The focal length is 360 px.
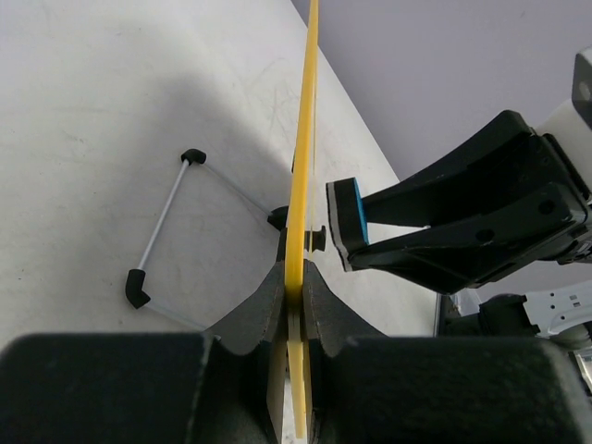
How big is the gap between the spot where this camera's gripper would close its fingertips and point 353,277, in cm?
33.7

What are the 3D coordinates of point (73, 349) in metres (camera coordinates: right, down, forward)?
(-0.020, 0.011, 0.033)

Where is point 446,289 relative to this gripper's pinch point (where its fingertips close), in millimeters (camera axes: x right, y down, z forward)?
(104, 26, 101)

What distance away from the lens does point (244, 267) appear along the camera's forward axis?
0.34m

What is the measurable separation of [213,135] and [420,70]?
21.60 inches

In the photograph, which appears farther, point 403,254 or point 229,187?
point 229,187

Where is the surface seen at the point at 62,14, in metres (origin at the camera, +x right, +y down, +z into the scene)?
(-0.192, -0.174, 0.293)

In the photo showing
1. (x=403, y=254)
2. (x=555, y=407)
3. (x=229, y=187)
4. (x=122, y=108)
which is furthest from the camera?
(x=229, y=187)

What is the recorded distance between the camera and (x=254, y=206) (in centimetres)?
38.2

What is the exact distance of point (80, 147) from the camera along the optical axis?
0.26m

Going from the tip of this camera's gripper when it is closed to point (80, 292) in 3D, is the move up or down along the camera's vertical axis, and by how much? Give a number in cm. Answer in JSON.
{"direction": "down", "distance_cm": 2.3}

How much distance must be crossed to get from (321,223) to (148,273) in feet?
0.83

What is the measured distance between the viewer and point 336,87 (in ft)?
2.38

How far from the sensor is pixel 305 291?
0.354 feet

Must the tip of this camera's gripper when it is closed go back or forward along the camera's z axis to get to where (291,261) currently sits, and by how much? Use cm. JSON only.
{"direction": "back", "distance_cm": 2.1}

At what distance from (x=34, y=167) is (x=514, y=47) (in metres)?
0.78

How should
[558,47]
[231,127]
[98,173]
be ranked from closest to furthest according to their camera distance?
[98,173] → [231,127] → [558,47]

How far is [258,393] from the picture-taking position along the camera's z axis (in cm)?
5.4

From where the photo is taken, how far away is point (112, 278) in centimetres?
23.9

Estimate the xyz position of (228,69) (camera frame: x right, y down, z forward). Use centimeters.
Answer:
(-8.7, -19.5, 44.7)

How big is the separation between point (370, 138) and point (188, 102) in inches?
18.97

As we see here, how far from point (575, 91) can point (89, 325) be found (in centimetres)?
30.9

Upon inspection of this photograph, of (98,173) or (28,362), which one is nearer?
(28,362)

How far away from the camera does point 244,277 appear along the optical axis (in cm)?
33.1

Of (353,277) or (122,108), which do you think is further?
(353,277)

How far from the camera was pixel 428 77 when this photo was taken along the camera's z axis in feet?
2.43

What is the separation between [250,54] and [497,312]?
0.55 meters
